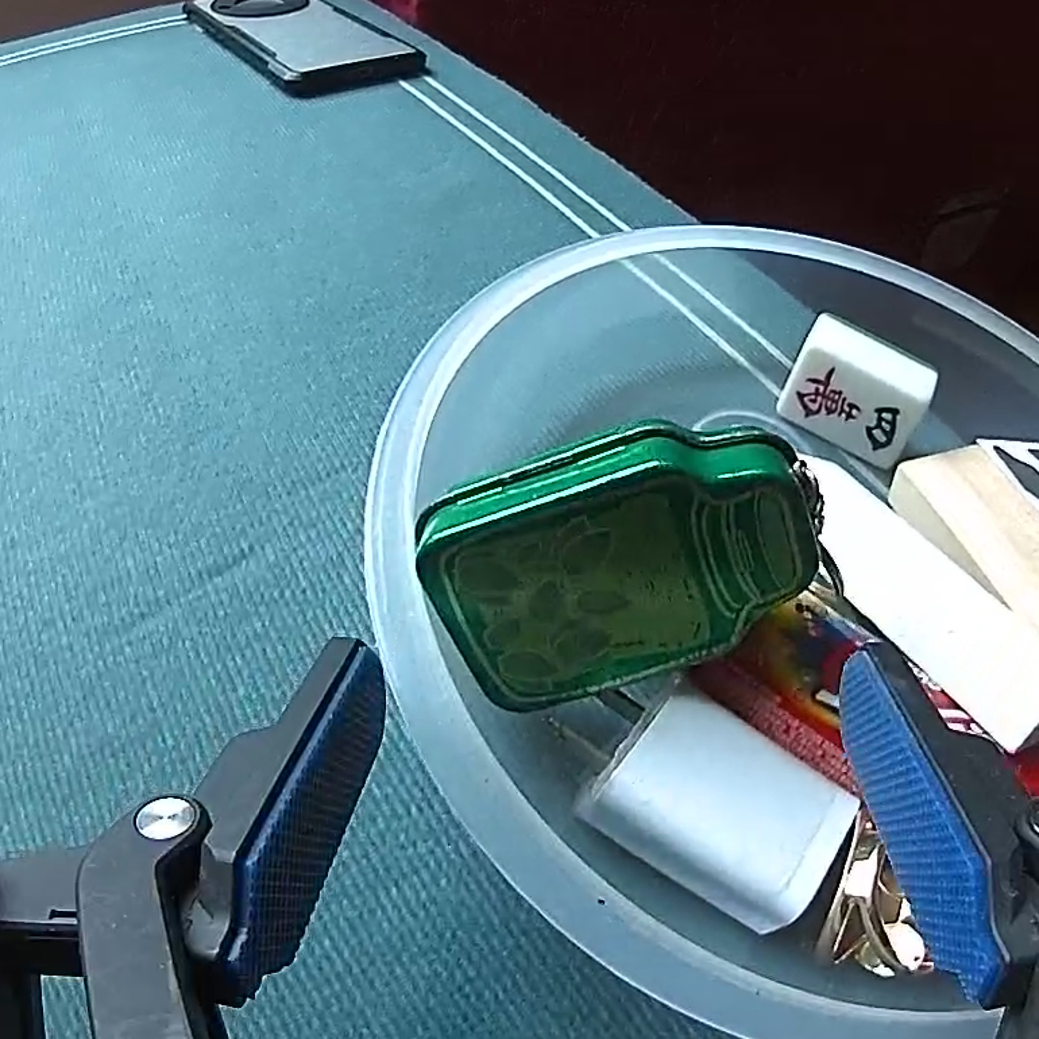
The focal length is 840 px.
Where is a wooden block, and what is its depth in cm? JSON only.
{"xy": [960, 499], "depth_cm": 20.8}
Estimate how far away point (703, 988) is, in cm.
10.2
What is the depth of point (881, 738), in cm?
10.2
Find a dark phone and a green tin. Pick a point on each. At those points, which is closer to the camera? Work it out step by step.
Dark phone: at (316, 49), depth ≈ 36.1 cm
Green tin: at (607, 562), depth ≈ 13.3 cm
Comparison: 13.3 < 36.1
Closer to the camera: green tin
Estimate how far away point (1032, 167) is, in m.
1.256
